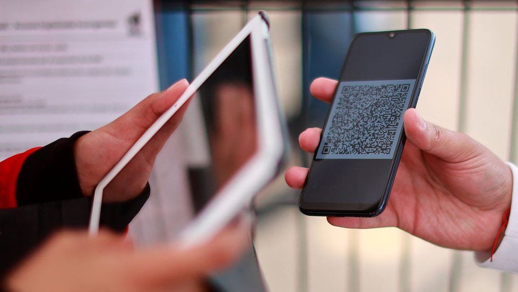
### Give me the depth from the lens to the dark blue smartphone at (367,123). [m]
0.59

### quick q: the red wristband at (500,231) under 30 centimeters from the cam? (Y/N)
N.

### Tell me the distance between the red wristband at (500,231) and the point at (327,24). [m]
0.31

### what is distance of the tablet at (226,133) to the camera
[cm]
48

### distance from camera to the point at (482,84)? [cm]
83

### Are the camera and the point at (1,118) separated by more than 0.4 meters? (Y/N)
Y.

